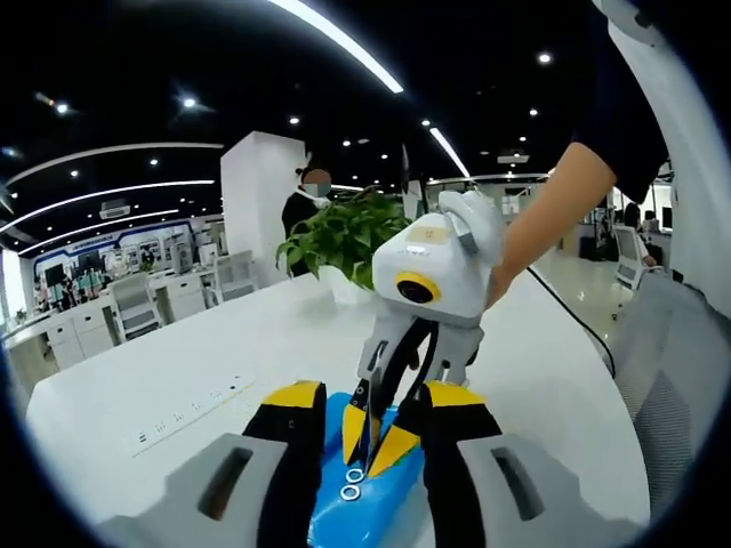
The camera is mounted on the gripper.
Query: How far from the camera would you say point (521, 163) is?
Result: 466.5cm.
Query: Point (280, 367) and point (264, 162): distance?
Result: 333.3cm.
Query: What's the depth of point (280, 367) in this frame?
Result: 39.9cm.
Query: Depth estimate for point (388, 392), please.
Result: 16.2cm.
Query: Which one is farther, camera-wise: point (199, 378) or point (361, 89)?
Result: Point (361, 89).
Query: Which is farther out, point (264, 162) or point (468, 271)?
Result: Point (264, 162).
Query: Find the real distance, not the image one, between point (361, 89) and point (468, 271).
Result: 359.3cm.
